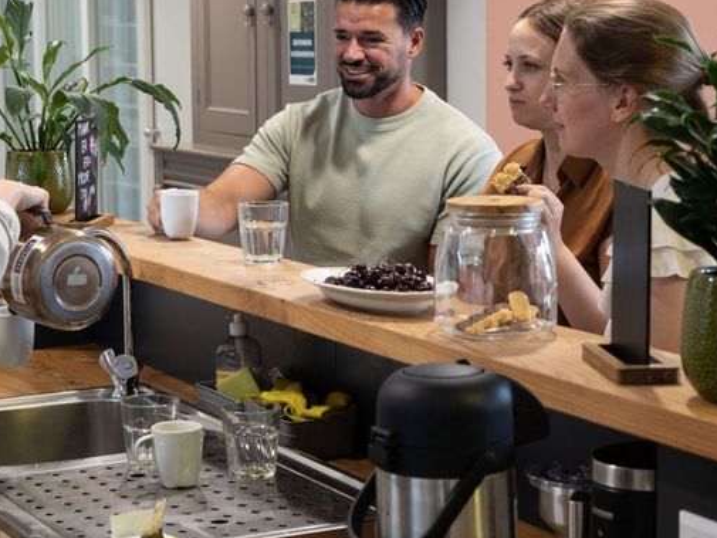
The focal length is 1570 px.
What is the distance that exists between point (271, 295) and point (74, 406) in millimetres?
622

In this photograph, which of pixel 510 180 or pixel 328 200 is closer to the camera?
pixel 510 180

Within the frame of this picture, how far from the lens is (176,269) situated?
273 centimetres

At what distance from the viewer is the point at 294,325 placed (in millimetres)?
2325

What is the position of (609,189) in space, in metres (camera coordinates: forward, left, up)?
(2.73, -0.43, 0.14)

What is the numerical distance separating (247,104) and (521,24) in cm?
395

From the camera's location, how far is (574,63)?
92.3 inches

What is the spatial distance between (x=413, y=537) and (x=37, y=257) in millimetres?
945

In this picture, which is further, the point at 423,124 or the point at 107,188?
the point at 107,188

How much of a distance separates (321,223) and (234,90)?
3640 millimetres

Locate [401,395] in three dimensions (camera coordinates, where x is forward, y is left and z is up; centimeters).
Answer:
(157, -4, -13)

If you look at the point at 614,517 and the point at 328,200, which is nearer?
the point at 614,517

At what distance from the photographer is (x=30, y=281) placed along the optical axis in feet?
7.54

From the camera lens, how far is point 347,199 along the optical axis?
3.64 meters

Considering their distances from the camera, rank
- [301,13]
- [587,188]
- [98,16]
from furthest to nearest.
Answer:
[98,16]
[301,13]
[587,188]

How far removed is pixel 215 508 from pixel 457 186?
1511 millimetres

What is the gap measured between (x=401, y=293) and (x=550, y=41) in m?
1.21

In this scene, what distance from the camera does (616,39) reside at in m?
2.31

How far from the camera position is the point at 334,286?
2232mm

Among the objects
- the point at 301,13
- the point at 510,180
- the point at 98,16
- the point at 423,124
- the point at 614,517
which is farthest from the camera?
the point at 98,16

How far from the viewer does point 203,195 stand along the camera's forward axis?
3544 millimetres

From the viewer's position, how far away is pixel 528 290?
2.00 m

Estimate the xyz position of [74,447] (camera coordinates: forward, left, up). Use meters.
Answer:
(2.83, 0.51, -0.32)
